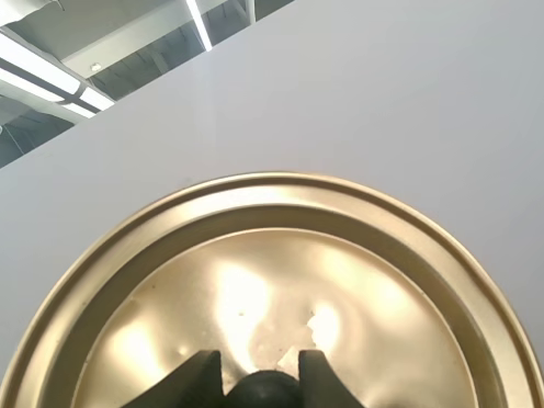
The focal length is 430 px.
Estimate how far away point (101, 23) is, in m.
0.635
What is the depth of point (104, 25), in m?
0.637
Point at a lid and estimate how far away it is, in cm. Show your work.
Position in the image: (260, 268)
Opposite edges: (43, 305), (537, 365)
Size in pixels = sqrt((537 - 43)^2 + (365 - 305)^2) = 498 px
Real size ≈ 16.0 cm
Depth = focal length * real size / size in pixels = 430 * 16.0 / 498 = 13.8 cm
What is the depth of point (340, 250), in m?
0.151
